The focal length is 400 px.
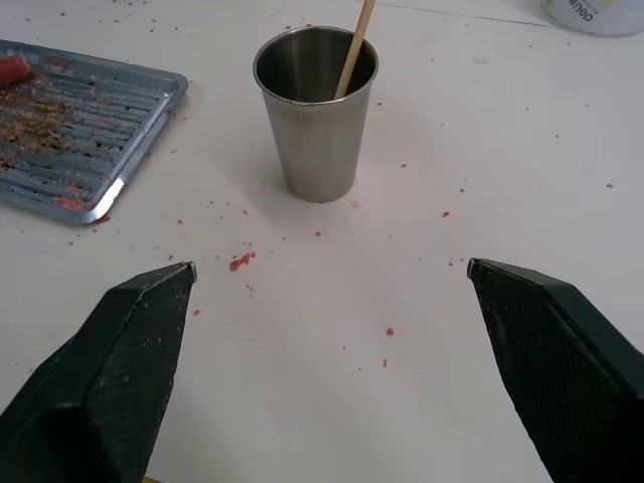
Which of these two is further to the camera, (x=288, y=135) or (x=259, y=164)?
(x=259, y=164)

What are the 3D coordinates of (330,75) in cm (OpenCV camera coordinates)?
(0.9, -9.7, 23.4)

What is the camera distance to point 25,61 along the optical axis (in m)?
0.340

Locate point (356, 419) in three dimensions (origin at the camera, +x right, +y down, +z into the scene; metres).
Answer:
(0.020, 0.083, 0.185)

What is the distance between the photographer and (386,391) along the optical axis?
0.191m

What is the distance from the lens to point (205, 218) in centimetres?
25.6

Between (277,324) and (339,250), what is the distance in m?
0.058

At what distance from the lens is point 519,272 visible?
0.282ft

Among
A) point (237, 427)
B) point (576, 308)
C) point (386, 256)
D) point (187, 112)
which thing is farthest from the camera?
point (187, 112)

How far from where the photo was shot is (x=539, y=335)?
0.237ft

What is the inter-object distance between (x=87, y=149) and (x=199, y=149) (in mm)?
82

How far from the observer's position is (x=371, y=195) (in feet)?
0.858

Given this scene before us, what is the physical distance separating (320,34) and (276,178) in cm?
9.4

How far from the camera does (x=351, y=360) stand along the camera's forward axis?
0.202 meters

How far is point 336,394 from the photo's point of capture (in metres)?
0.193

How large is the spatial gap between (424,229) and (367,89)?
92 millimetres

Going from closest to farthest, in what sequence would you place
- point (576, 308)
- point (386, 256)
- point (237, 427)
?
1. point (576, 308)
2. point (237, 427)
3. point (386, 256)

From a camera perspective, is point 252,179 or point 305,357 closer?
point 305,357

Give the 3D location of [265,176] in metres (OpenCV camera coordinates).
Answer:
(-0.034, -0.044, 0.273)

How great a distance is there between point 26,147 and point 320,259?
0.236 meters

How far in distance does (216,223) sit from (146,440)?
7.58 inches

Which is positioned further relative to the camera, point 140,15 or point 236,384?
point 140,15

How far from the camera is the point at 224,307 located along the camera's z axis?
223 mm
